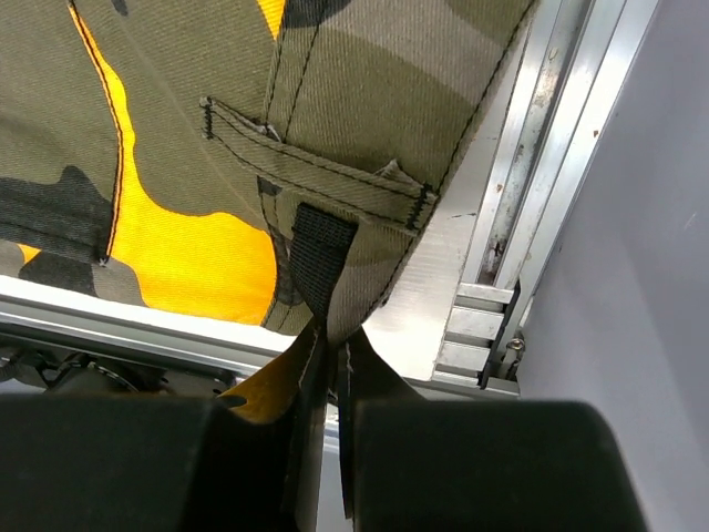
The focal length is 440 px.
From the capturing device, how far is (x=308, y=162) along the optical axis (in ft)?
0.365

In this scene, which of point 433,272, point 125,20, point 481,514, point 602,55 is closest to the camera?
point 481,514

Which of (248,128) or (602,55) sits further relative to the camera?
(602,55)

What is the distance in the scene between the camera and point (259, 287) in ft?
0.529

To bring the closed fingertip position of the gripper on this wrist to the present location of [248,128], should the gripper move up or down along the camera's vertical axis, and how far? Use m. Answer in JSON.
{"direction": "up", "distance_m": 0.055}

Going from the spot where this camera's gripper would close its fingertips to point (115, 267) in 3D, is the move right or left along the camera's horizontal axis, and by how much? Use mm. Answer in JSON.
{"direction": "left", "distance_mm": 88}

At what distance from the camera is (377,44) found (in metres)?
0.093

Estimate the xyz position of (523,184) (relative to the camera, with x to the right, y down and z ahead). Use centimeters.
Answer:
(7.5, -3.9, 19.2)

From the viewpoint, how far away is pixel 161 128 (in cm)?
12.9

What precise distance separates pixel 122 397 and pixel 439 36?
3.48 inches

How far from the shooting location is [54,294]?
27.9 cm

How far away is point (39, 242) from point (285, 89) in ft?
0.405

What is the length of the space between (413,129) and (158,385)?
294 millimetres

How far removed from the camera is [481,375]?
274 millimetres

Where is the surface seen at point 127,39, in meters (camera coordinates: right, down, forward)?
(-0.061, -0.062, 0.114)

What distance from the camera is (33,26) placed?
4.76 inches

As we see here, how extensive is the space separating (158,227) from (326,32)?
9.5 centimetres

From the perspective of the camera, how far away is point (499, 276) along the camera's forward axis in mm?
222

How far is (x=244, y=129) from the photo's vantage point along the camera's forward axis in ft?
0.380

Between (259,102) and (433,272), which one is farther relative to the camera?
(433,272)

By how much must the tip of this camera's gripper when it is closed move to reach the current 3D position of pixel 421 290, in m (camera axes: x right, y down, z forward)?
(0.039, -0.008, 0.063)

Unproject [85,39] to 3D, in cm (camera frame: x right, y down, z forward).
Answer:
(-7.5, -6.5, 11.9)

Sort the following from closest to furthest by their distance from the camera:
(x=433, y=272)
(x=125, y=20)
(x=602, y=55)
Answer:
(x=125, y=20), (x=602, y=55), (x=433, y=272)

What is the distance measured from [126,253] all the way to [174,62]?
80 mm

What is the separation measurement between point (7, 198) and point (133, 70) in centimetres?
8.2

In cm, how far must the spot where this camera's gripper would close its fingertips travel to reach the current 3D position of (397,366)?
11.9

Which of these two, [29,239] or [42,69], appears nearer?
[42,69]
